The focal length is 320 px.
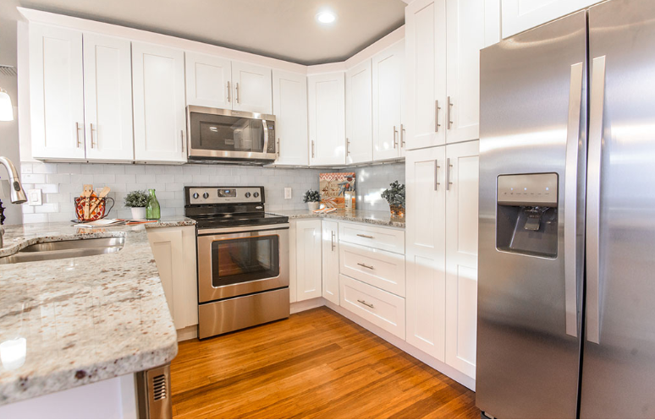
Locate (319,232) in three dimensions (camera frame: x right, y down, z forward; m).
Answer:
(-0.07, 0.21, 2.96)

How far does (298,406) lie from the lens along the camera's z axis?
1.68 metres

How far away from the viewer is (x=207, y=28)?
2.48 m

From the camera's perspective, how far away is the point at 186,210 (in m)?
2.82

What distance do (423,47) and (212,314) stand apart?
2.38m

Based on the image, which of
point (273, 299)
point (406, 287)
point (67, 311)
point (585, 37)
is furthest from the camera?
point (273, 299)

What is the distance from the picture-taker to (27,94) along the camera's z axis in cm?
225

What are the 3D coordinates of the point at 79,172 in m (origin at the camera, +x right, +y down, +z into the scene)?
(-1.95, -0.29, 2.52)

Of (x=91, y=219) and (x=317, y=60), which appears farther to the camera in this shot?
(x=317, y=60)

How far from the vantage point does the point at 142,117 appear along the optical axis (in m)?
2.45

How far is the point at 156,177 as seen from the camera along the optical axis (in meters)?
2.77

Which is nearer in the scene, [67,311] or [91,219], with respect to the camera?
[67,311]

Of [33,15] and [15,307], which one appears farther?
[33,15]

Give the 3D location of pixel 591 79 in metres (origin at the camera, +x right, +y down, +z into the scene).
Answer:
(0.91, -0.46, 1.11)

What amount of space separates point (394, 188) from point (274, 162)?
1.21 m

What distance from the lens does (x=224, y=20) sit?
2373 millimetres

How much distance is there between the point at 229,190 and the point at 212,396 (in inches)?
69.3

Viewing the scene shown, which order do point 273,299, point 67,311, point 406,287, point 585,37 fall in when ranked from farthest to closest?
1. point 273,299
2. point 406,287
3. point 585,37
4. point 67,311

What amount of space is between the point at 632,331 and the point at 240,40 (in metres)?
3.03

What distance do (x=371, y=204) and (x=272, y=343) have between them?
1.58 meters

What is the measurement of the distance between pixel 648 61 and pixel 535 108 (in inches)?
12.7

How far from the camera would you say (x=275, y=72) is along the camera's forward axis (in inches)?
117

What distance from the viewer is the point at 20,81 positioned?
2217mm
